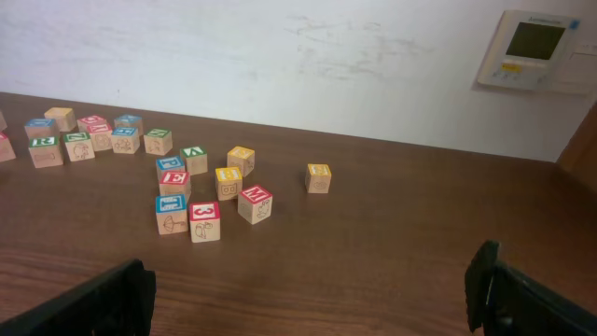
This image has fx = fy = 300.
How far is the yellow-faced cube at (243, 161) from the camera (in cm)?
45.0
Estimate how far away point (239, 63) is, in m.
0.562
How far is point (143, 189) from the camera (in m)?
0.393
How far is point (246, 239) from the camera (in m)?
0.340
